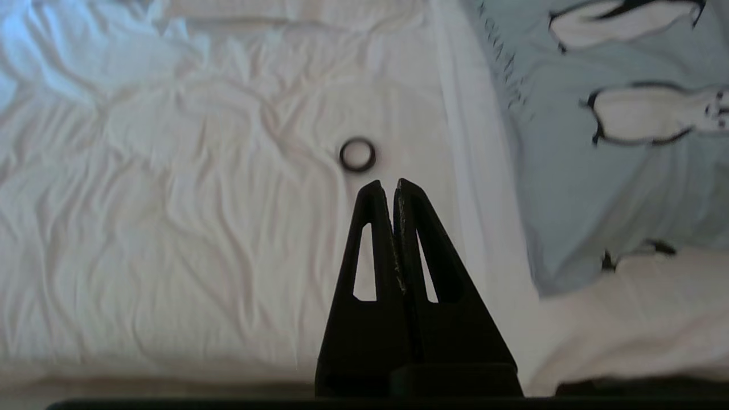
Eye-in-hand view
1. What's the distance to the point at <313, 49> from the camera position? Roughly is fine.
~0.67 meters
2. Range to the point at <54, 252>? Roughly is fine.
~0.54 meters
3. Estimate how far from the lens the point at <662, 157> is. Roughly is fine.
~0.31 meters
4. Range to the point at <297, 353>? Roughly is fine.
~0.49 meters
